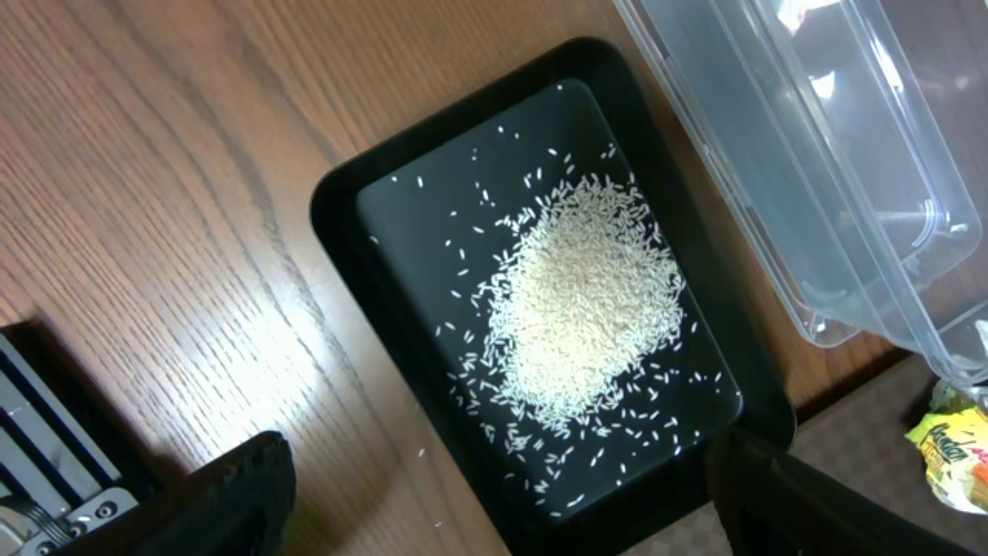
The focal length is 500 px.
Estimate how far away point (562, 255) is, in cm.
30.9
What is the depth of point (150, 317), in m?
0.295
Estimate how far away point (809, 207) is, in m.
0.259
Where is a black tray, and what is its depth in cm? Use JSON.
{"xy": [567, 102], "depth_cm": 30.0}
